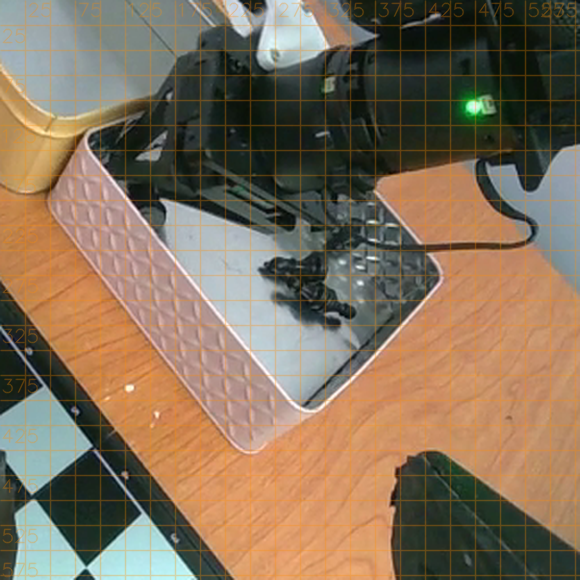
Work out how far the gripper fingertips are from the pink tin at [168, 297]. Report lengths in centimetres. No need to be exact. Estimated at 23 cm.
